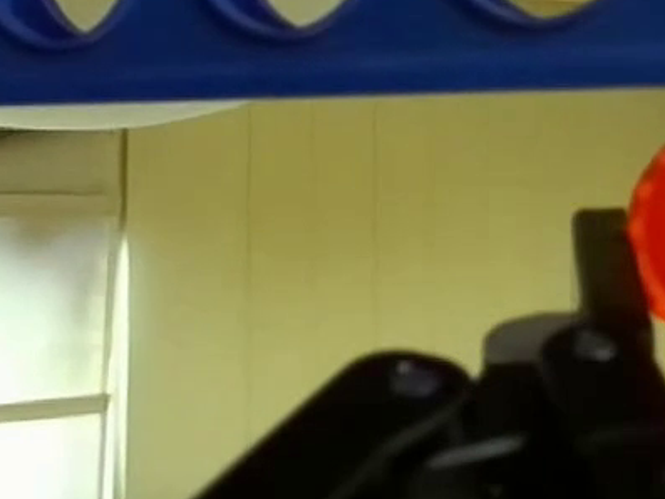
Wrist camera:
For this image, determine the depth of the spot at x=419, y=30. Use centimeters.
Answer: Around 15.2cm.
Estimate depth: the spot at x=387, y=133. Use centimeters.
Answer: Around 154.2cm.
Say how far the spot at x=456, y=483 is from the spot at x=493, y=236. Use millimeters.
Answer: Around 1509mm.
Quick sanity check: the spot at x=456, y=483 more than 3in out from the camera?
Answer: Yes.
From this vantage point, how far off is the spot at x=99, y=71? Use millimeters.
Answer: Around 174mm.
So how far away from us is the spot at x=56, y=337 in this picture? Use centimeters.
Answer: Around 137.7cm.
